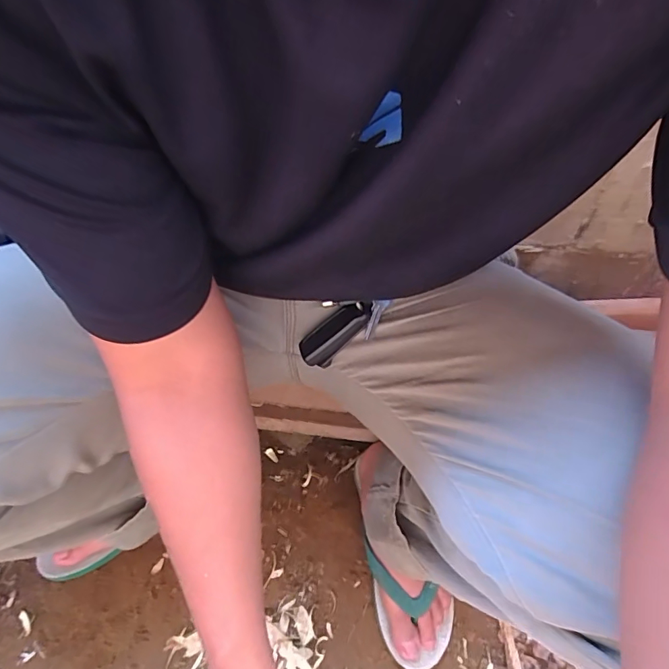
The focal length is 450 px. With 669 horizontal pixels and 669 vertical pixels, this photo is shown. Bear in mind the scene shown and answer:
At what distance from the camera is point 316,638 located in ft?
1.77

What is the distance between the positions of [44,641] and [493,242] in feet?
2.07

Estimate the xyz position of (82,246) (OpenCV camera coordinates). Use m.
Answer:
(-0.130, -0.045, 0.233)

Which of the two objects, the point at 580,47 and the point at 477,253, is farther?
the point at 477,253

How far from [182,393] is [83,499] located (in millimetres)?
191

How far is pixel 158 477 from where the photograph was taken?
0.991ft

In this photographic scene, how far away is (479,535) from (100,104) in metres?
0.30

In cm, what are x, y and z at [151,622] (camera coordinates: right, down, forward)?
(-21.4, 33.6, 52.9)

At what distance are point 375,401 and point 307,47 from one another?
0.994ft

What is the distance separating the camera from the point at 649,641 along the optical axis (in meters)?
0.17

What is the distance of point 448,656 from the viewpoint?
553 millimetres

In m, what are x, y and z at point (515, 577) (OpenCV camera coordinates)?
(0.102, 0.137, 0.255)

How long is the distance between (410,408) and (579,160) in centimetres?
19.9

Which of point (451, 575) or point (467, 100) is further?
point (451, 575)

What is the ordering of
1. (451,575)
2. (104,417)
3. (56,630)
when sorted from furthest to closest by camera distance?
(56,630)
(451,575)
(104,417)

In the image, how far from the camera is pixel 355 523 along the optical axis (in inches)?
24.60

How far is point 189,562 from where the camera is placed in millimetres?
312

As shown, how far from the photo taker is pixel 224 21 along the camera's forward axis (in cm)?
17.1

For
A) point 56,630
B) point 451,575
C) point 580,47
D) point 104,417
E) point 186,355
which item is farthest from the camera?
point 56,630

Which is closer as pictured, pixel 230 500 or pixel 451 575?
pixel 230 500

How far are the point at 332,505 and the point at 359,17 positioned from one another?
23.20 inches

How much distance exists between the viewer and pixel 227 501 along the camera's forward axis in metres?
0.32

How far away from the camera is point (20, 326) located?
0.32m
